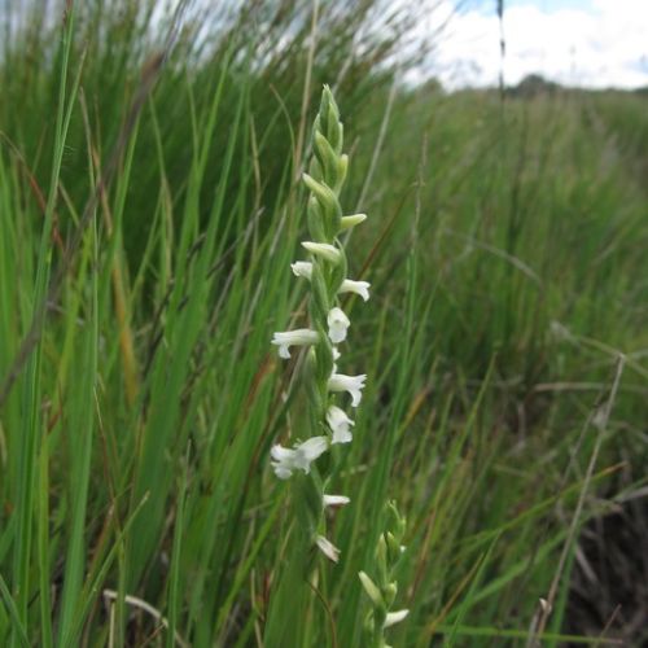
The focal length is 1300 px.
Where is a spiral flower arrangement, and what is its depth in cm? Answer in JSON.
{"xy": [322, 327], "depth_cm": 26.3}
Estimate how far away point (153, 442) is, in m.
0.35
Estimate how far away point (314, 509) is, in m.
0.27
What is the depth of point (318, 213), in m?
0.27
